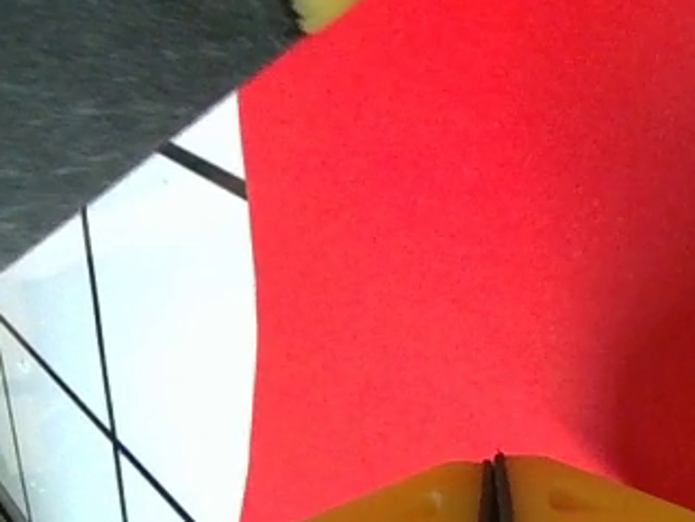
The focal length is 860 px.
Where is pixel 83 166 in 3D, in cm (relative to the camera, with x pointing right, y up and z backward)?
(-2.0, 0.7, -6.8)

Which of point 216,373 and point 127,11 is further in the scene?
point 216,373

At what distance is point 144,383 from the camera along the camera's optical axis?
0.749ft

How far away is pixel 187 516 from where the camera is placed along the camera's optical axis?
0.752 ft

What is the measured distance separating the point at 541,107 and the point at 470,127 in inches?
0.47

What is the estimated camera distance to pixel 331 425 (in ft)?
0.486

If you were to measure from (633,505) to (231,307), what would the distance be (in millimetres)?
113

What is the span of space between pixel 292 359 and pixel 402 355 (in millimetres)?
32

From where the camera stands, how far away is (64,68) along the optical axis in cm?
6.4

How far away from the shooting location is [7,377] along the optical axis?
33.9 centimetres

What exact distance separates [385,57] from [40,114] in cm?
5.8

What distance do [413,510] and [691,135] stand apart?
0.146 ft

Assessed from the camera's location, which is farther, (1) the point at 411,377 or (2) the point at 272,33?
(1) the point at 411,377

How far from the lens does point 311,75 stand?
130mm

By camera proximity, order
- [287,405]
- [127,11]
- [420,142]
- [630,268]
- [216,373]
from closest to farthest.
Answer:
[127,11], [630,268], [420,142], [287,405], [216,373]

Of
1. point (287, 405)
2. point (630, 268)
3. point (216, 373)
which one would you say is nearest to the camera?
point (630, 268)

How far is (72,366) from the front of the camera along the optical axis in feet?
0.894

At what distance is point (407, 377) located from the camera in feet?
0.418

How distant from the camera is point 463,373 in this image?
0.117 m

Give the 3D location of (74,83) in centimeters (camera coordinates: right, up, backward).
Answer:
(-2.0, 1.3, -6.5)

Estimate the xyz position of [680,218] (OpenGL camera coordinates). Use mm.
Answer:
(34, 4, -84)

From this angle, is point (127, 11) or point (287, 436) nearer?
point (127, 11)
